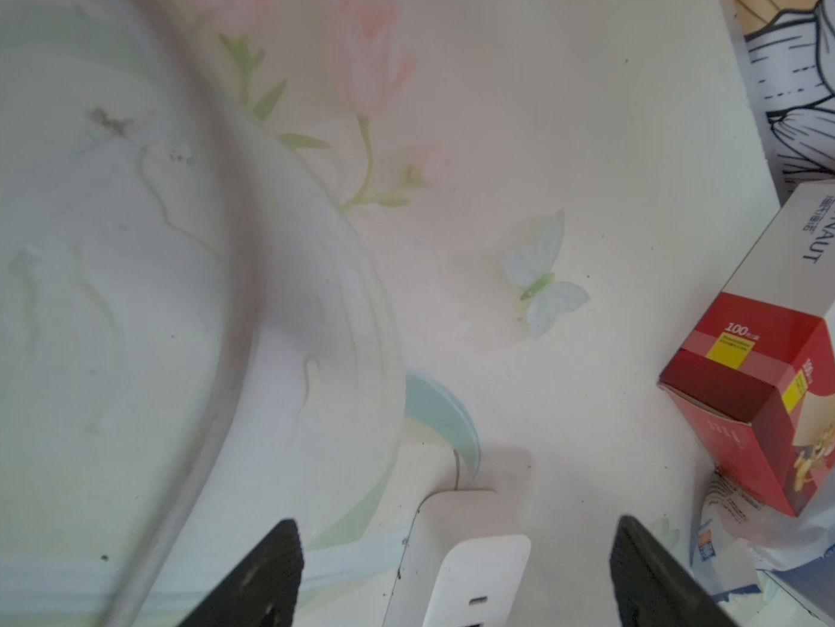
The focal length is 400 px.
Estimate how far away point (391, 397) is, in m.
0.142
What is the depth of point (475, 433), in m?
0.163
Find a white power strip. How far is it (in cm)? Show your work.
Position in the image: (463, 560)
Edges: (398, 579), (509, 612)
Apparent size = sqrt((509 - 398)**2 + (612 - 579)**2) = 116 px
Physical size ~ 4.5 cm
Depth = focal length * physical size / apparent size = 400 * 4.5 / 116 = 15.5 cm
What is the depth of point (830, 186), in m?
0.207
